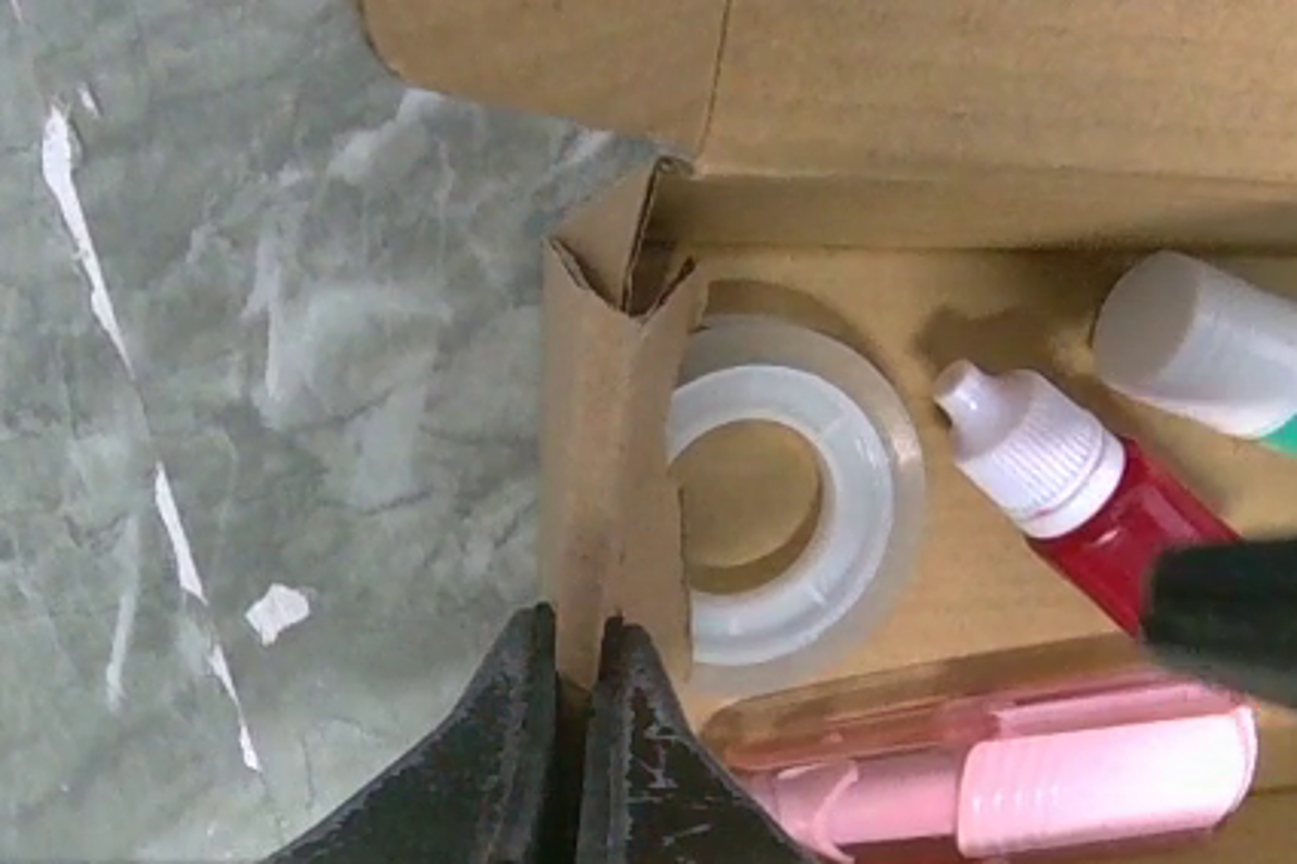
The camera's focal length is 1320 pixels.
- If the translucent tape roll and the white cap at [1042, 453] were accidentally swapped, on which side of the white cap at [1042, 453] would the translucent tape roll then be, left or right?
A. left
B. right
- B. right
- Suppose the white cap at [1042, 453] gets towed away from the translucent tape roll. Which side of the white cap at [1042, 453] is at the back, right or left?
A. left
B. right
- A. left
